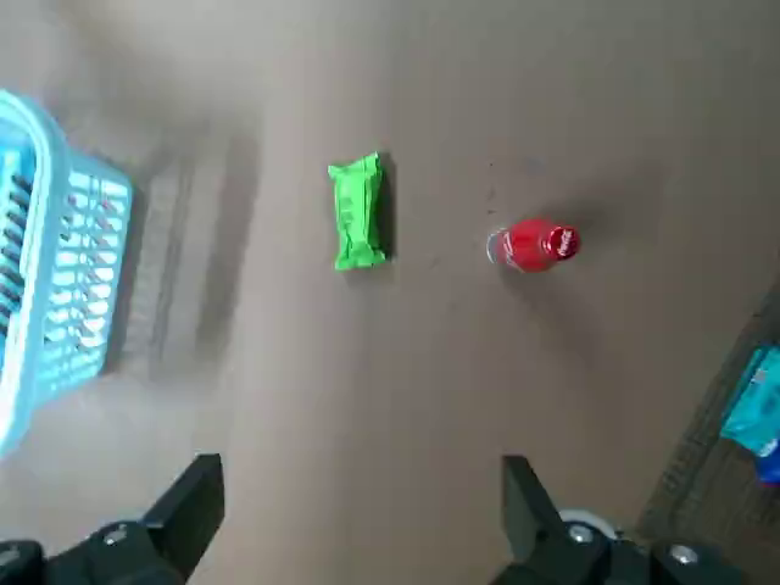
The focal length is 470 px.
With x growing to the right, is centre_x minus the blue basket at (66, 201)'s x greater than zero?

yes

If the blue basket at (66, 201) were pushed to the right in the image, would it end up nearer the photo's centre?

yes

